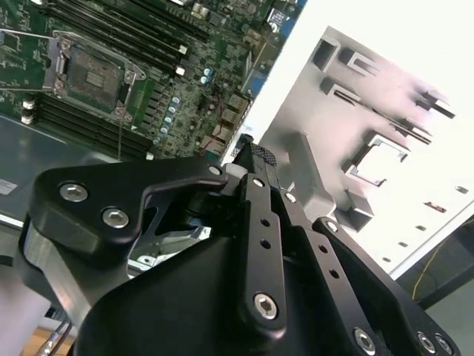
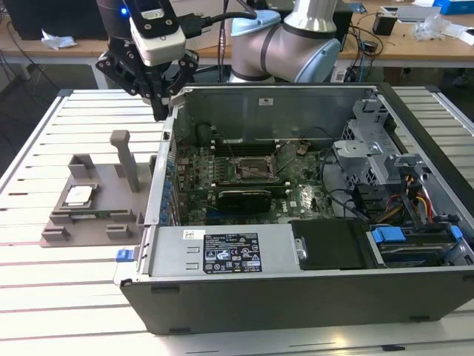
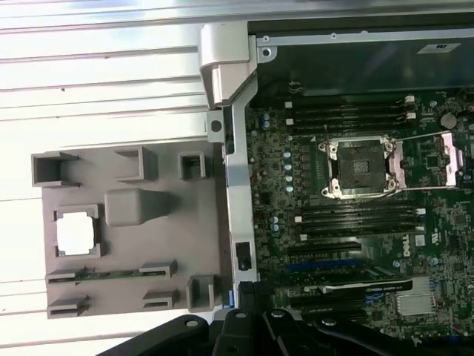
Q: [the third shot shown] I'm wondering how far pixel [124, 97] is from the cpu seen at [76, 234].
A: 17.9 cm
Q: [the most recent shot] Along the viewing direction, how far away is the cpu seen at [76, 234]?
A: 34.9 cm
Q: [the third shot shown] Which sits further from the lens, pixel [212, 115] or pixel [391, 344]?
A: Pixel [212, 115]
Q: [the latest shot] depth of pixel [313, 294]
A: 35.2 cm
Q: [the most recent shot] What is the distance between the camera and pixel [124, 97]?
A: 37.9 cm
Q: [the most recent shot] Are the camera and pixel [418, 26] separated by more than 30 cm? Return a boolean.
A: False
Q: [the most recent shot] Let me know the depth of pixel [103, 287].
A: 36.1 cm
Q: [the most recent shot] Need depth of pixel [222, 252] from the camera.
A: 36.4 cm
